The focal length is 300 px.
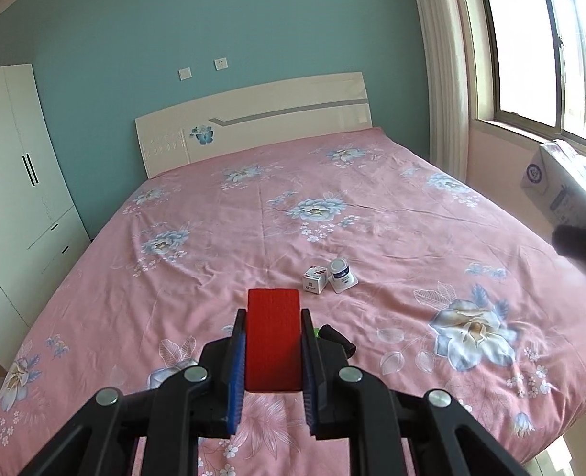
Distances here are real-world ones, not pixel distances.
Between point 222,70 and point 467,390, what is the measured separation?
2.267m

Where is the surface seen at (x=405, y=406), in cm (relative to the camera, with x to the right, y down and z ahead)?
(3.2, 4.7, 6.8)

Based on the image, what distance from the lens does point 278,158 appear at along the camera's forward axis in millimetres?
1814

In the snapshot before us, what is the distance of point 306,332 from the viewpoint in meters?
0.102

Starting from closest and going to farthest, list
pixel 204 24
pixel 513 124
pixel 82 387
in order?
1. pixel 82 387
2. pixel 513 124
3. pixel 204 24

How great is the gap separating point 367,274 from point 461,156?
166.0 centimetres

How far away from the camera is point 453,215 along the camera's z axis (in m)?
0.914

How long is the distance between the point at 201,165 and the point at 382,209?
1436mm

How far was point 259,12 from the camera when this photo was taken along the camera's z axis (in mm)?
1690

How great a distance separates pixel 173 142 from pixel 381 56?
5.773 feet

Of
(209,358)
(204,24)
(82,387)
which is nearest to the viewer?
(209,358)

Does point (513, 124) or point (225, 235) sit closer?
point (225, 235)

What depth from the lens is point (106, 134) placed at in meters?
1.955

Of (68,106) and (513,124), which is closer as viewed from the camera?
(513,124)

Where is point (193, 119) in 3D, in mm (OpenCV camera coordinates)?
(-729, -886, 1968)

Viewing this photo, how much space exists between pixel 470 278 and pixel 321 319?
39.9 cm

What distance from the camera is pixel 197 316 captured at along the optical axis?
69.0 cm

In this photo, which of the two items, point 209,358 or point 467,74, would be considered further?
point 467,74

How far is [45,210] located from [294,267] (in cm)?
223.4

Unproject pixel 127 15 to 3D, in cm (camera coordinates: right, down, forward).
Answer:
(-125.9, -177.4, 151.4)

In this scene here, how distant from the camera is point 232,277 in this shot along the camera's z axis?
2.695 ft

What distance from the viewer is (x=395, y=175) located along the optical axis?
1.300m

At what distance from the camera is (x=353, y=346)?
0.537m
